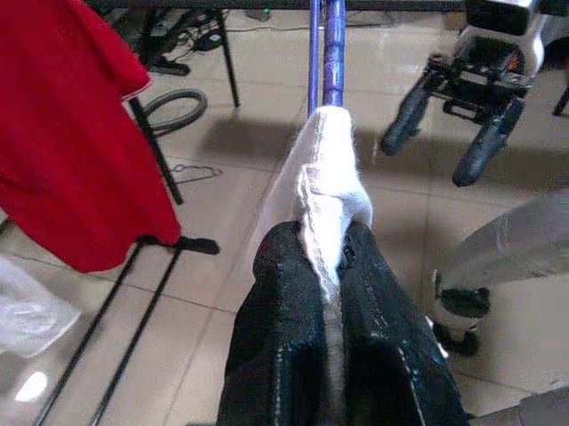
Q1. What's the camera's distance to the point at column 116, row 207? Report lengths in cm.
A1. approx. 87.8 cm

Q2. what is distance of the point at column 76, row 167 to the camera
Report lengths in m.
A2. approx. 0.762 m

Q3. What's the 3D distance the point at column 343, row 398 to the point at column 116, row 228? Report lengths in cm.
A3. approx. 96.5 cm

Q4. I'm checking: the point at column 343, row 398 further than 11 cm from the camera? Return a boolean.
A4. false

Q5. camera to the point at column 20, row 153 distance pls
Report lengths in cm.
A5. approx. 68.5 cm

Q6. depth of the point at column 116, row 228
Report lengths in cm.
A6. approx. 91.7 cm

